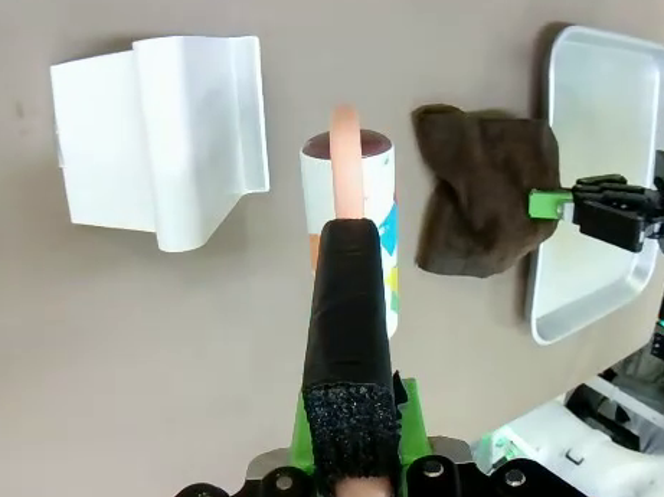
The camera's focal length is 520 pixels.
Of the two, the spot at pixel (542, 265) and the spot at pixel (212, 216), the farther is the spot at pixel (542, 265).
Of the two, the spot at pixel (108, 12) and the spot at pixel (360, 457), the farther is the spot at pixel (108, 12).
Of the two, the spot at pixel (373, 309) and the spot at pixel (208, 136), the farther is the spot at pixel (208, 136).
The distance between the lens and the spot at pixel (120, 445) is 37.7 cm.
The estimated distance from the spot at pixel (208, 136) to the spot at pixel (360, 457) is 21.6 cm.
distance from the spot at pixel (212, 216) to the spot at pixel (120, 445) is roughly 22.4 cm
